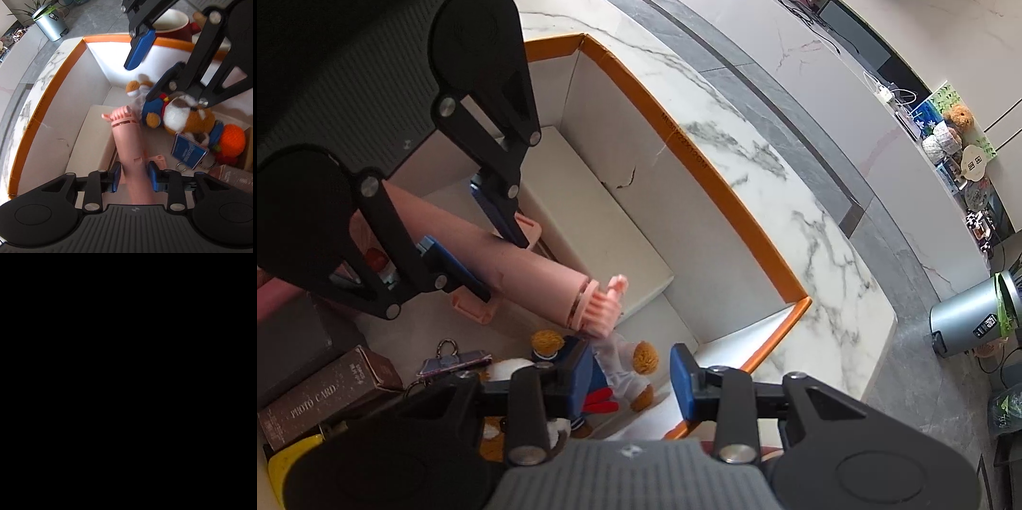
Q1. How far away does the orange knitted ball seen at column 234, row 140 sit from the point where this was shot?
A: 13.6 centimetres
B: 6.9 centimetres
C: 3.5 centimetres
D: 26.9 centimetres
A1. A

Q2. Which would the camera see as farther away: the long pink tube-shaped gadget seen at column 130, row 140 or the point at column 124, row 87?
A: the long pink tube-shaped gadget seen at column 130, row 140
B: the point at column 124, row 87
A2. B

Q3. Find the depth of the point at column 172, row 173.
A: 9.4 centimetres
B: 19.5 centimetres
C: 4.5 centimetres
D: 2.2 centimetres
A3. A

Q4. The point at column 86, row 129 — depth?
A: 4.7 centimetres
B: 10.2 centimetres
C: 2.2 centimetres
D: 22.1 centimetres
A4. D

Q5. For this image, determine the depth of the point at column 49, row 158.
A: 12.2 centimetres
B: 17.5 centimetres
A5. B

